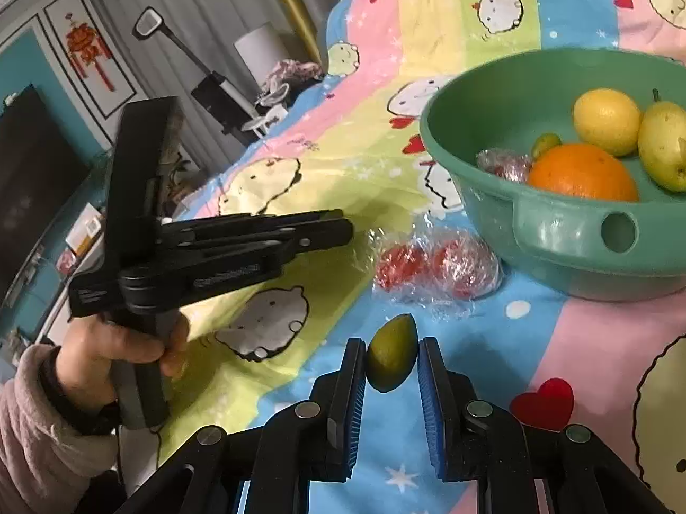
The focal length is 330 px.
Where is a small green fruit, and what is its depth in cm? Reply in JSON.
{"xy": [391, 354], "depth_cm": 11.5}
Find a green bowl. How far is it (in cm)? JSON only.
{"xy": [588, 249], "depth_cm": 8.4}
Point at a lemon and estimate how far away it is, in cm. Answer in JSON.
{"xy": [606, 117], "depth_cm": 17.8}
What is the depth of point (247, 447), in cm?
6.9
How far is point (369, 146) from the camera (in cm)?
35.2
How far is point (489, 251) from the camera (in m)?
0.162
